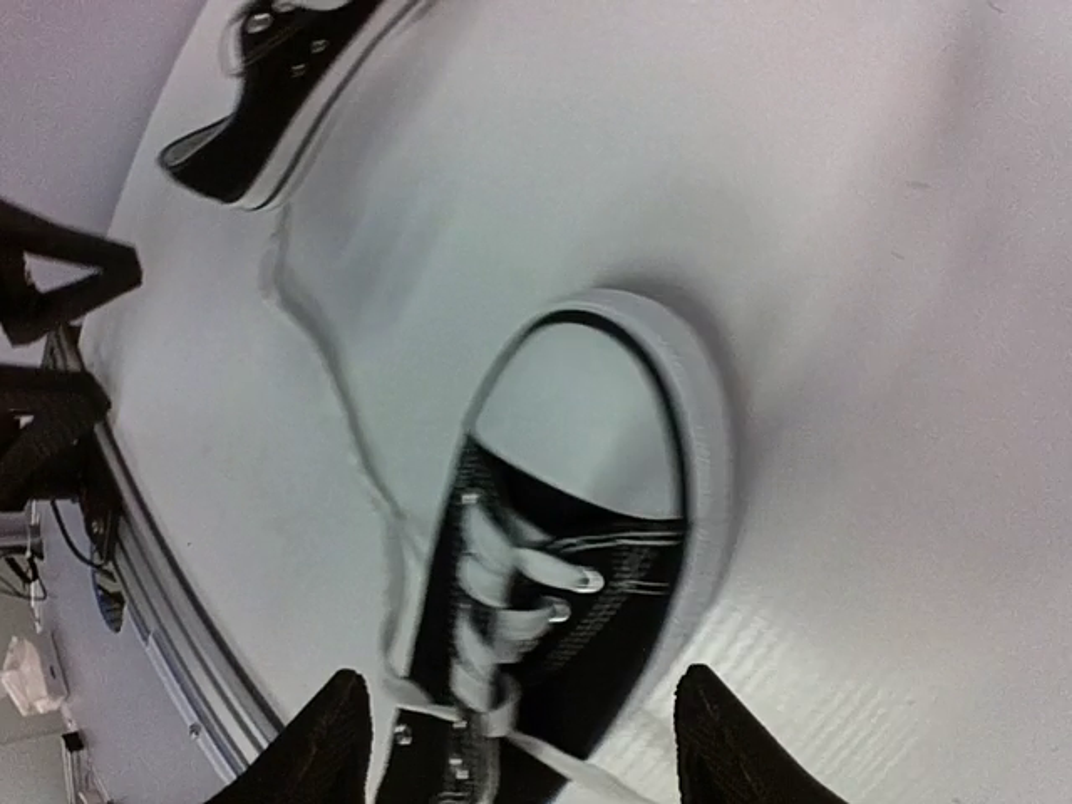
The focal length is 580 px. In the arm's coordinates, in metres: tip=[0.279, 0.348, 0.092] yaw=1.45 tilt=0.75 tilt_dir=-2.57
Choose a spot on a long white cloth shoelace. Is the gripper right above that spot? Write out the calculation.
Long white cloth shoelace: pixel (499, 556)
Where the gripper would land: (655, 605)
Gap right in the image ≈ -0.042 m
Gap up in the image ≈ 0.013 m
Image right, in the arm's axes = (cos(yaw), sin(yaw)) = (cos(1.45), sin(1.45)) = (0.121, 0.993)
Image up, in the arm's axes = (-sin(yaw), cos(yaw)) = (-0.993, 0.121)
Move = gap right × image right + gap up × image up = -0.042 × (0.121, 0.993) + 0.013 × (-0.993, 0.121) = (-0.018, -0.040) m
Goal = tip + move = (0.279, 0.348) + (-0.018, -0.040) = (0.261, 0.308) m
Distance to move = √((-0.018)² + (-0.040)²) = 0.044 m
Lined up (within 0.02 m)? 0.044 ≥ 0.02, so no
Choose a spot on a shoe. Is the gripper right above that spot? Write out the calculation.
Shoe: pixel (578, 560)
Where the gripper would land: (655, 605)
Gap right in the image ≈ -0.021 m
Gap up in the image ≈ 0.013 m
Image right, in the arm's axes = (cos(yaw), sin(yaw)) = (cos(1.45), sin(1.45)) = (0.121, 0.993)
Image up, in the arm's axes = (-sin(yaw), cos(yaw)) = (-0.993, 0.121)
Move = gap right × image right + gap up × image up = -0.021 × (0.121, 0.993) + 0.013 × (-0.993, 0.121) = (-0.015, -0.019) m
Goal = tip + move = (0.279, 0.348) + (-0.015, -0.019) = (0.264, 0.329) m
Distance to move = √((-0.015)² + (-0.019)²) = 0.024 m
Lined up (within 0.02 m)? 0.024 ≥ 0.02, so no
